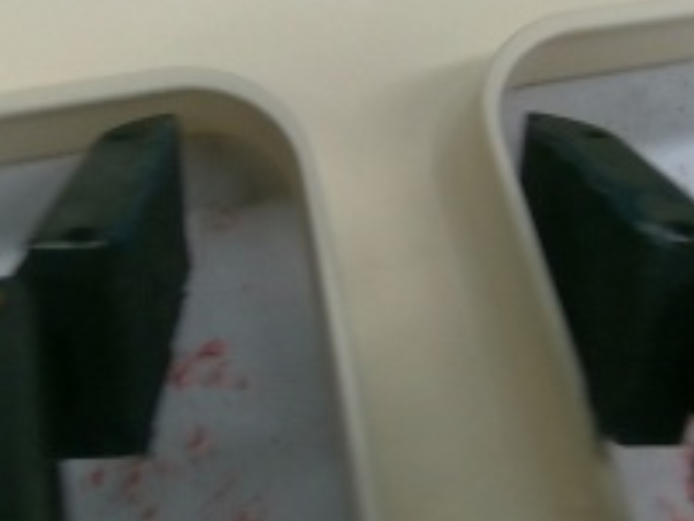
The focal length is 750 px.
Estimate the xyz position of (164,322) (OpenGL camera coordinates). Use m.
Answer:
(-0.021, -0.007, -0.086)

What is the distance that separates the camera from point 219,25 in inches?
4.57

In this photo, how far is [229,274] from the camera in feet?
0.344

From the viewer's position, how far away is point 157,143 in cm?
8.8

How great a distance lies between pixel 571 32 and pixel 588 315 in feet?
0.114

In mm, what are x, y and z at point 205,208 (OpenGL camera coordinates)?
(-21, 8, -107)

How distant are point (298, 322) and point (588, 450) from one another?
4.1 centimetres

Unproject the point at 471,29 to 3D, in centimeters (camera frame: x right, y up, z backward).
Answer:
(2.0, 3.7, -11.9)

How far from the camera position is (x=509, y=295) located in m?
0.105

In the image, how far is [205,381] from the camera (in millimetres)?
100

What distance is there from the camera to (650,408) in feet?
0.264

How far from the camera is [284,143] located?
96 mm

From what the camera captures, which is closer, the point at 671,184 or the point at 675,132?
the point at 671,184

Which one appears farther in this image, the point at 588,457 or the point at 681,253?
the point at 588,457

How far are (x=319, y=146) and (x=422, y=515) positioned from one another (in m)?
0.053

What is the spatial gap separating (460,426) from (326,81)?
54 mm

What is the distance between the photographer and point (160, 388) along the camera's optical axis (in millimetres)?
89

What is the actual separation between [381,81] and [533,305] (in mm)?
41

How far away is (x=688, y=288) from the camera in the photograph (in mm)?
75

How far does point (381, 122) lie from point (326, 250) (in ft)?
0.082

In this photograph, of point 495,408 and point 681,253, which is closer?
point 681,253
